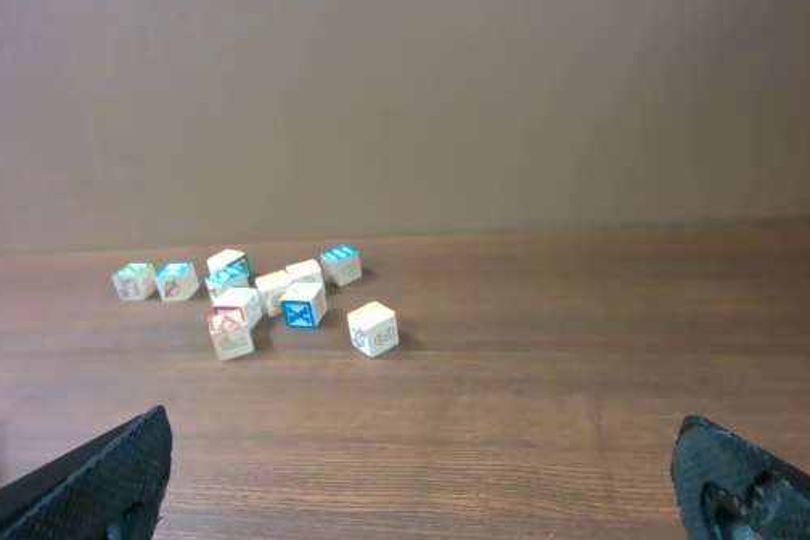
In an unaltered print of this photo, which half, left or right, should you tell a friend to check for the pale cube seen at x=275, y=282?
left
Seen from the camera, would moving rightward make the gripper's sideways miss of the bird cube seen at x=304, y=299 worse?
yes
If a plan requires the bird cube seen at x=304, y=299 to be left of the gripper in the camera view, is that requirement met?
yes
